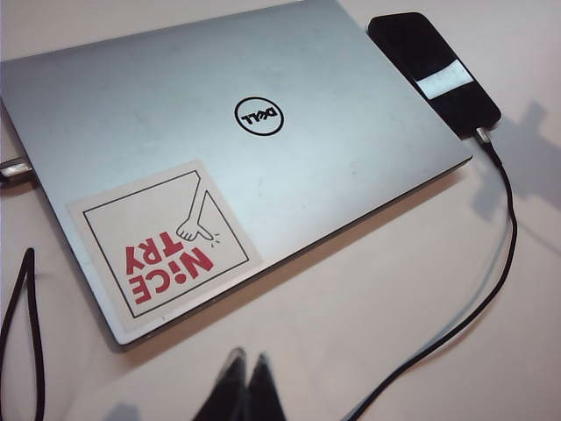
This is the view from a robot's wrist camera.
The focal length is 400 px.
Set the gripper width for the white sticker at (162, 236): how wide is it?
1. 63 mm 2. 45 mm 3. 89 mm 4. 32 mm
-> 3.
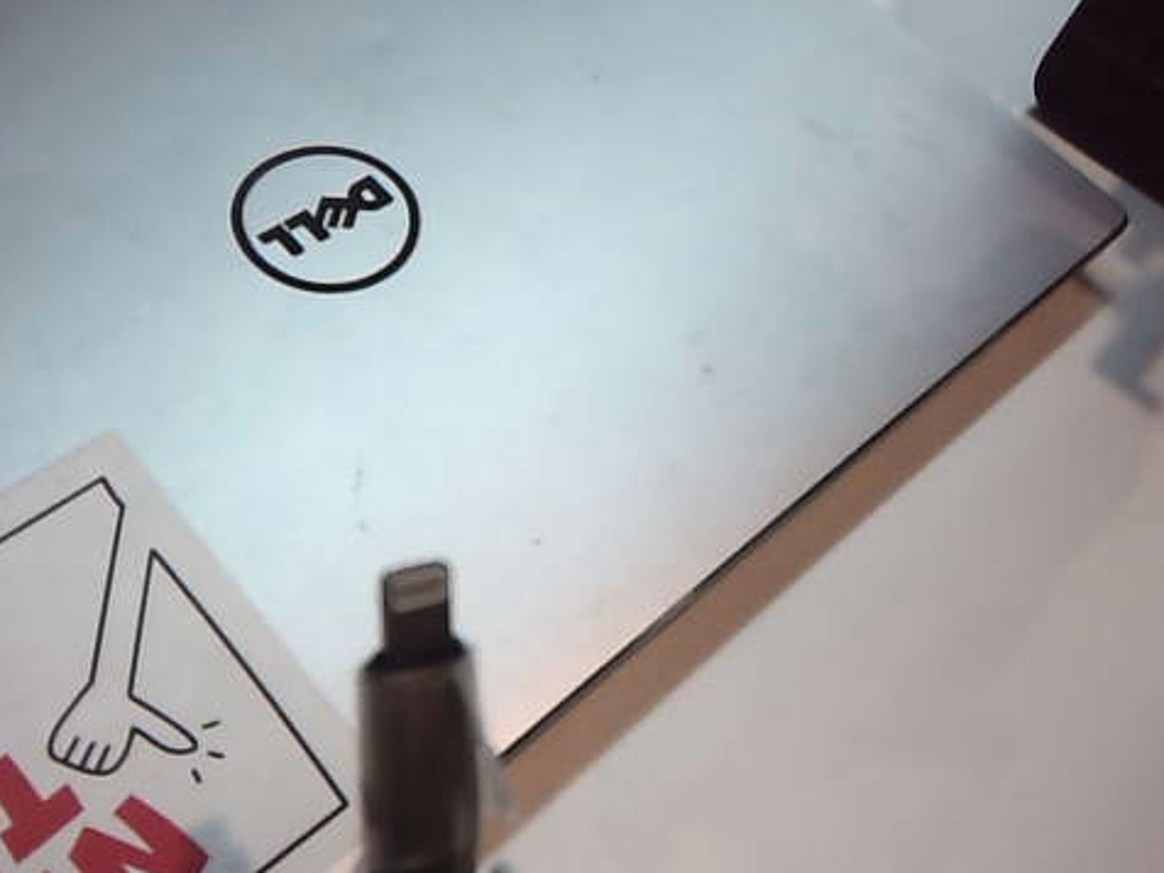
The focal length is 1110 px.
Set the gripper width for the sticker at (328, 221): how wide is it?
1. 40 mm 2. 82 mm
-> 1.
